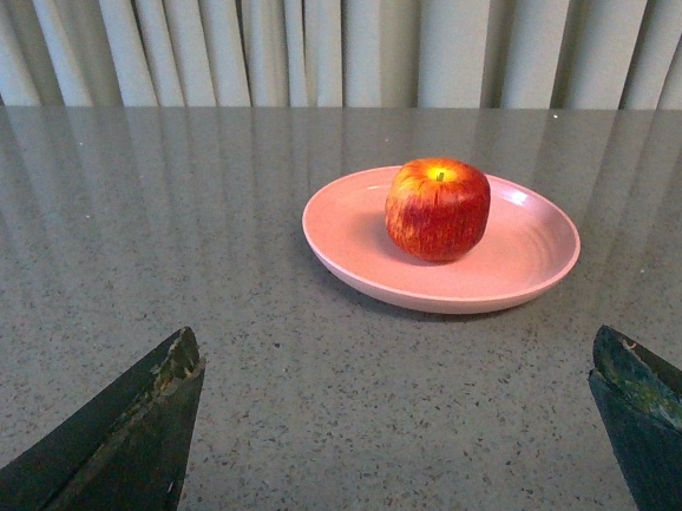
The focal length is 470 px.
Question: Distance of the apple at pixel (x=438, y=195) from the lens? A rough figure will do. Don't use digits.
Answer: Twenty-nine centimetres.

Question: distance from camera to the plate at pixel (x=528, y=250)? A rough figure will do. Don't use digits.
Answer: Thirty-four centimetres.

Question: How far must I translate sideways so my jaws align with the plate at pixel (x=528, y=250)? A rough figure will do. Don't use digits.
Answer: Right twelve centimetres.

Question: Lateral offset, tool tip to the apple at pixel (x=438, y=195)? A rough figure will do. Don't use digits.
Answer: Right five centimetres.

